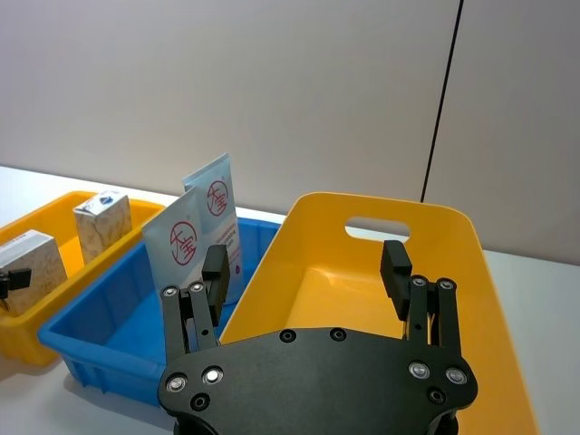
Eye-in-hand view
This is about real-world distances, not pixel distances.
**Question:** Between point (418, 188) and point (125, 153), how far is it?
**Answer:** around 522 millimetres

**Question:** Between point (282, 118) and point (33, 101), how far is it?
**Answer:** around 509 millimetres

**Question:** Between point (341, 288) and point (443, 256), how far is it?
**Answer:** around 124 millimetres

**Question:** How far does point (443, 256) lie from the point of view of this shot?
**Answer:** around 383 millimetres

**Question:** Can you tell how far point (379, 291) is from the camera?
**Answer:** around 428 millimetres

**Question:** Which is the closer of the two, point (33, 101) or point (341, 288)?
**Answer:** point (341, 288)

